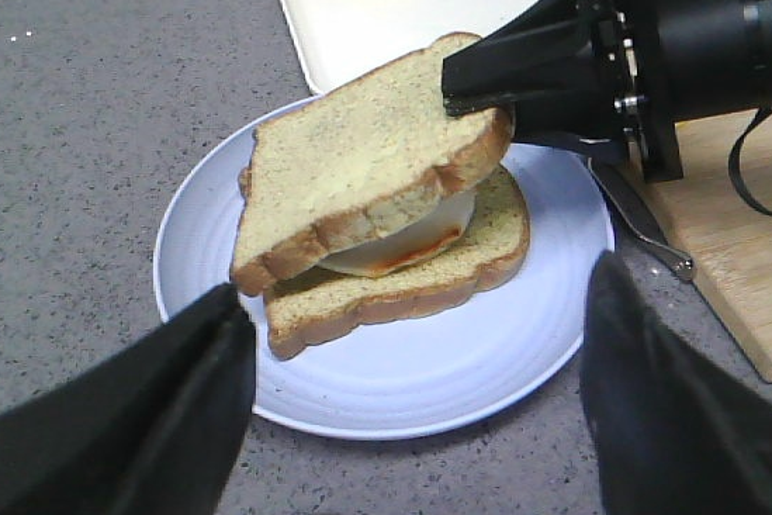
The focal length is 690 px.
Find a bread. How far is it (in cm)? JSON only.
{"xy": [317, 306], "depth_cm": 31.6}
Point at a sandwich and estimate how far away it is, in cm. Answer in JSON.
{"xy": [383, 214], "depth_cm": 29.1}
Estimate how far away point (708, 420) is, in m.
0.078
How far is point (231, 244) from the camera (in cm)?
36.2
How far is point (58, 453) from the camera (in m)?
0.066
